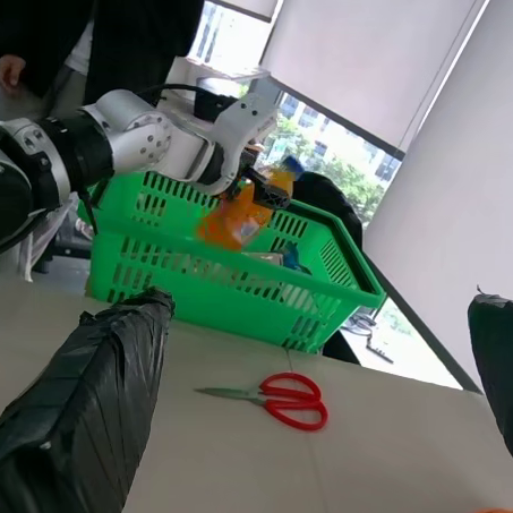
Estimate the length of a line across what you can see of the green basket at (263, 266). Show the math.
True span: about 35.8 cm
Opposite edges: (98, 224), (383, 298)
Span in pixels = sqrt((383 - 98)^2 + (298 - 224)^2) = 294 px
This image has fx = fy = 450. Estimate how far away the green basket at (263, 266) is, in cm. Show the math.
Distance = focal length * true span / span in pixels = 450 * 35.8 / 294 = 54.8 cm
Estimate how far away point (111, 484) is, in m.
0.07
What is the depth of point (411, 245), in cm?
117.9
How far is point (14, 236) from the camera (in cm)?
32.5
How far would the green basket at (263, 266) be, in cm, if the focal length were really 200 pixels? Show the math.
Distance = focal length * true span / span in pixels = 200 * 35.8 / 294 = 24.4 cm
